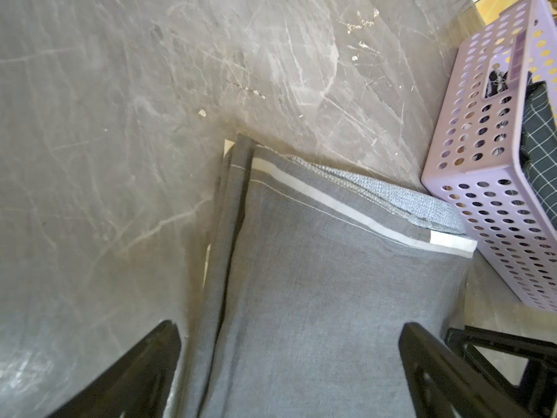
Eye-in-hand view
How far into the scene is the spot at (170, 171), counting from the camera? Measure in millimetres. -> 135
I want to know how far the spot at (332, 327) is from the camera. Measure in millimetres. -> 162
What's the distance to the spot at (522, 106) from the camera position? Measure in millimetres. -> 187
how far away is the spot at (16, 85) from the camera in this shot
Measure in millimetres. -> 110
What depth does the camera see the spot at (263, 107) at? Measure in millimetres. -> 166
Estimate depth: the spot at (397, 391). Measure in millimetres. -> 186
